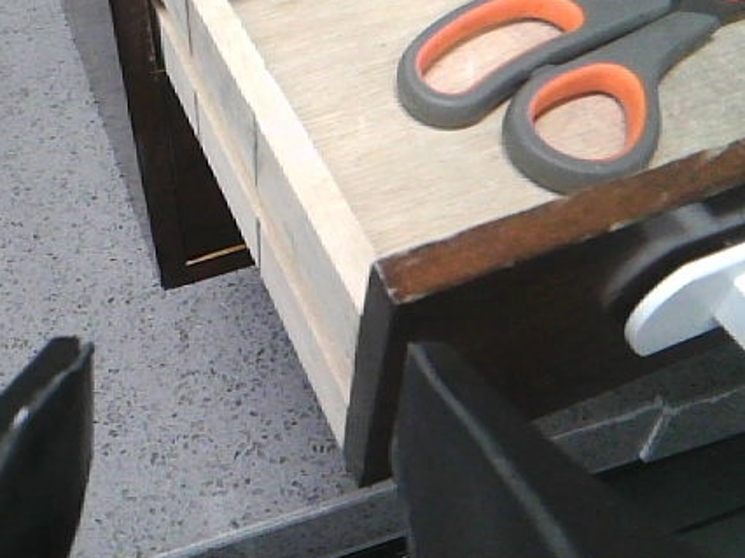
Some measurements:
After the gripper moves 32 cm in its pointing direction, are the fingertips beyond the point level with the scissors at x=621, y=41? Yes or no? yes
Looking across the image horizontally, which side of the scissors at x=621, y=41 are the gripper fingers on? left
